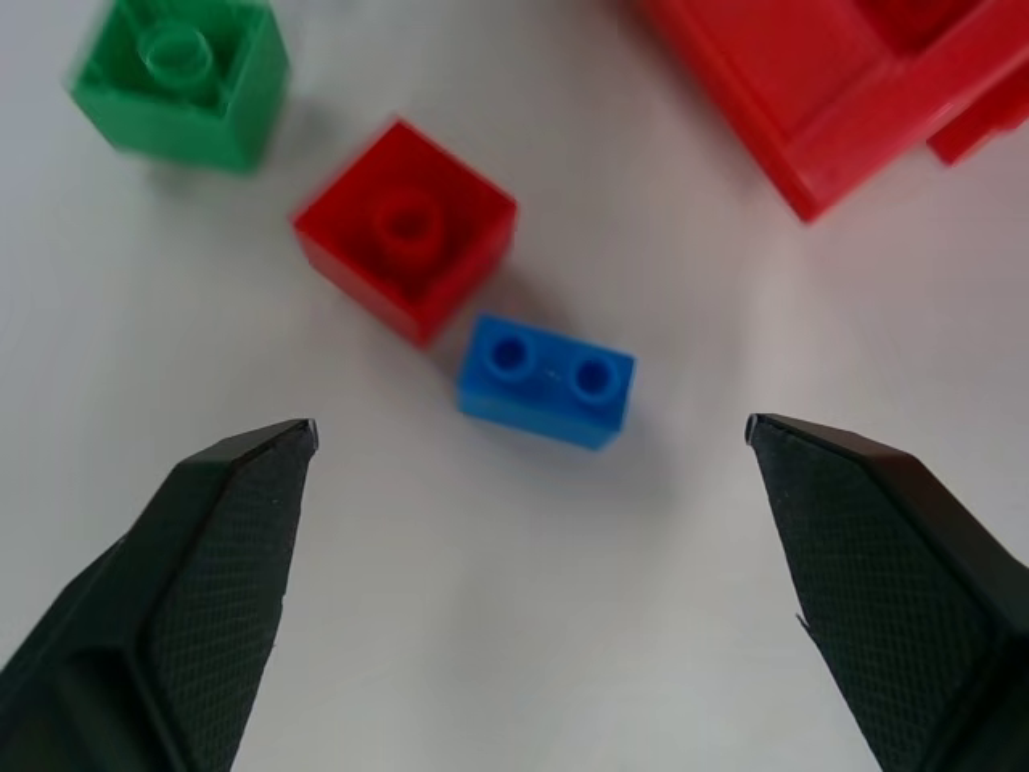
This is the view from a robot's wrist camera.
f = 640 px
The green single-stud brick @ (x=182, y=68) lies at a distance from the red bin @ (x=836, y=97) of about 135 mm.
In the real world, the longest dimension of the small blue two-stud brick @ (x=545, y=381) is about 33 mm.
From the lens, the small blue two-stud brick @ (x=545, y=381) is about 124 mm away.
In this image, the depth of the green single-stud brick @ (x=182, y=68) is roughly 134 mm.
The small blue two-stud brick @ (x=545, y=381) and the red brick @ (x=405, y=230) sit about 43 mm from each other.
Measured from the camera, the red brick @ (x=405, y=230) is 133 mm away.
